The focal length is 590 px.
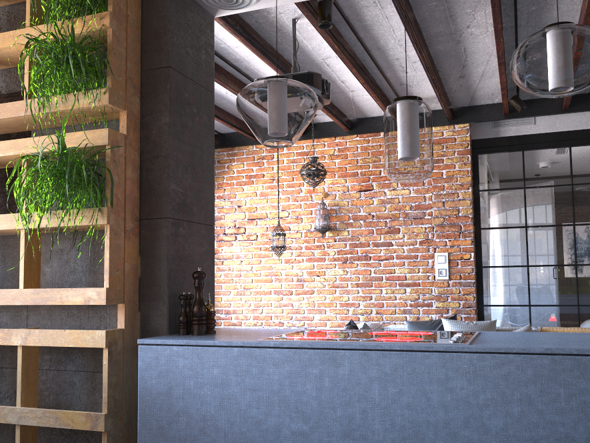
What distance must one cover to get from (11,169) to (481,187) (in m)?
4.30

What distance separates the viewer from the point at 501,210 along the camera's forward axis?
18.7ft

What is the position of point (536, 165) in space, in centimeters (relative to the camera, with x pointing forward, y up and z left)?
(562, 54, -231)

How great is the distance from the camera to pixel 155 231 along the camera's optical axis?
8.51 ft

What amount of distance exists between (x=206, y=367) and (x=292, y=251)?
4.04 m

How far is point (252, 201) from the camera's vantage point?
6.45 m

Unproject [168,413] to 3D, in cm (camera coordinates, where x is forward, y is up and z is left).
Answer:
(225, -73, 48)

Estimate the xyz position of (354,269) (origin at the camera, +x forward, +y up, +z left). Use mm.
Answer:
(5970, -490, -602)

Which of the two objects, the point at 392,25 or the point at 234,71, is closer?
the point at 392,25

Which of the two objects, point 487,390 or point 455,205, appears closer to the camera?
point 487,390

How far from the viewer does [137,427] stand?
8.28ft

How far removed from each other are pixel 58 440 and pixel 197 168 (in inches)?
54.7

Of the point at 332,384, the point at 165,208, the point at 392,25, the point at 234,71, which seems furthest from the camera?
the point at 234,71

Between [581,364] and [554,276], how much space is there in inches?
159

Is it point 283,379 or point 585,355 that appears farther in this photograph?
point 283,379

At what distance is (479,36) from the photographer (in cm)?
407

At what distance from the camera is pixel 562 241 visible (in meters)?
5.47

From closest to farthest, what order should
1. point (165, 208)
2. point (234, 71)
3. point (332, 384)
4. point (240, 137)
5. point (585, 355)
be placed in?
point (585, 355) → point (332, 384) → point (165, 208) → point (234, 71) → point (240, 137)

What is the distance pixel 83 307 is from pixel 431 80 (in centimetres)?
313

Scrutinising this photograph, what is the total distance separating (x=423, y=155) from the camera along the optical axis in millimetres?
2320

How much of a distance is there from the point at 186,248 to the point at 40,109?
0.87 metres

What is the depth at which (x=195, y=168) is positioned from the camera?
2.80 meters

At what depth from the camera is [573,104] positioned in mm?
5323
